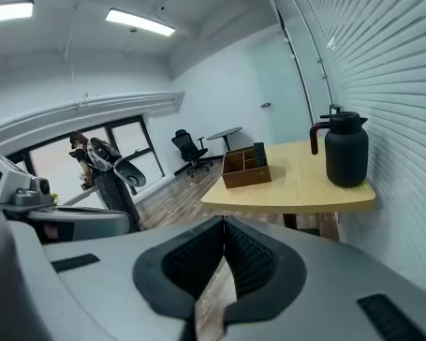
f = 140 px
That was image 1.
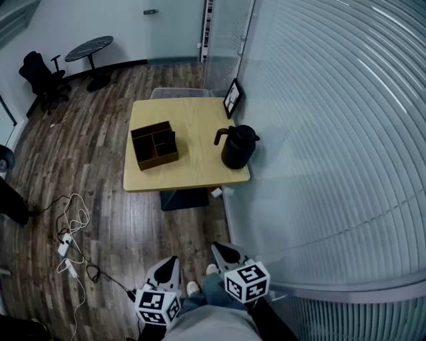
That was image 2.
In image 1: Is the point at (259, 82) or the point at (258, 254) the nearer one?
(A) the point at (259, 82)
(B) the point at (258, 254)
B
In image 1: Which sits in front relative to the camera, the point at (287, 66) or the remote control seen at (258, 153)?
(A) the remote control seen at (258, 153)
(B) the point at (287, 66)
A
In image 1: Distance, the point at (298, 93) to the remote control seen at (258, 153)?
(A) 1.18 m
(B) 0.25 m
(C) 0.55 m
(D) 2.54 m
D
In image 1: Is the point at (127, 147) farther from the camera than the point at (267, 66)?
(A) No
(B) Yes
B
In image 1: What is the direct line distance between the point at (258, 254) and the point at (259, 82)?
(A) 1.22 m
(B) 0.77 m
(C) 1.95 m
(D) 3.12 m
D
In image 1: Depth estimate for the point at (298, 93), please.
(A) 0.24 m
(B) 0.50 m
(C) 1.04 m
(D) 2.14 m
D
